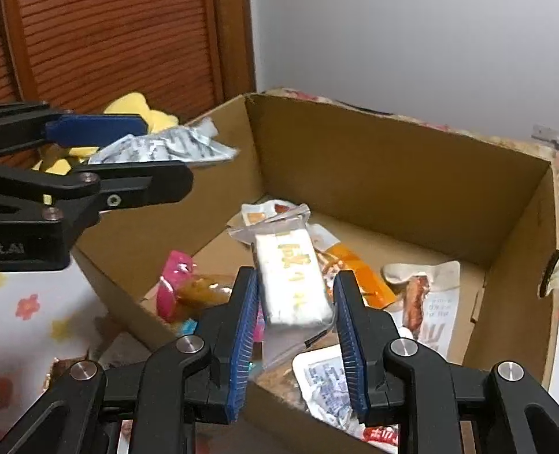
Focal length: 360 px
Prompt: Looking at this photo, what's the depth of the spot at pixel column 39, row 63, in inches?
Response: approx. 25.2 in

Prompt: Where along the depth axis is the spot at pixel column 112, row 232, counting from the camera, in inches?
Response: approx. 10.5 in

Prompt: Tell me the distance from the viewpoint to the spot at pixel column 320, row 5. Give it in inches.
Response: approx. 68.1 in

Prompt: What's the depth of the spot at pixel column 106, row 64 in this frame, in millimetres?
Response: approx. 808 mm

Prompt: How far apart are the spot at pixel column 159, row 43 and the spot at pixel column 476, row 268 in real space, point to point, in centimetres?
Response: approx. 103.0 cm

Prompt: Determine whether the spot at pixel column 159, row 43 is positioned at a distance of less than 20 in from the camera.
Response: no

